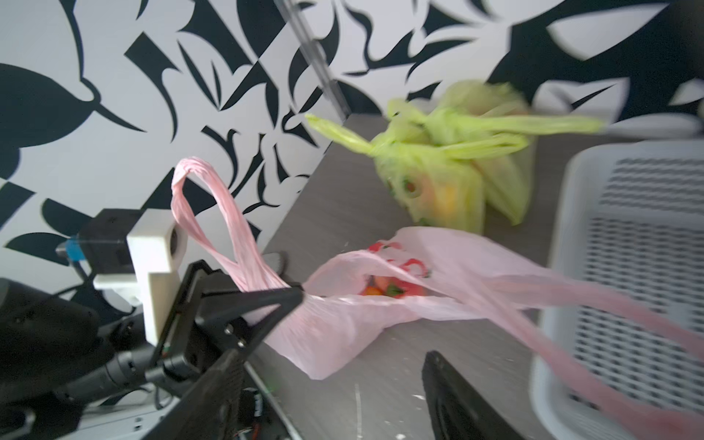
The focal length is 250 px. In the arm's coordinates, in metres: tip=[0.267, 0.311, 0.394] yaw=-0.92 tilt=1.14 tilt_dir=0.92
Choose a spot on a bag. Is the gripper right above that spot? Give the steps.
Bag: pixel (453, 158)
Going straight down, the gripper lands at: (464, 395)
Gap right in the picture ≈ 0.075 m (as if seen from straight overhead; perspective puts the point's pixel left of the landing spot)
Gap up in the picture ≈ 0.282 m
Picture right, in the arm's axes = (cos(yaw), sin(yaw)) = (cos(-0.92), sin(-0.92)) = (0.606, -0.796)
Picture up, in the arm's axes = (-sin(yaw), cos(yaw)) = (0.796, 0.606)
Move = gap right × picture right + gap up × picture up = 0.075 × (0.606, -0.796) + 0.282 × (0.796, 0.606) = (0.270, 0.111) m
Goal = tip + move = (0.267, 0.311) + (0.270, 0.111) = (0.537, 0.422) m
Length of the move = √(0.270² + 0.111²) = 0.292 m
Lined up (within 0.02 m)? 0.292 ≥ 0.02, so no
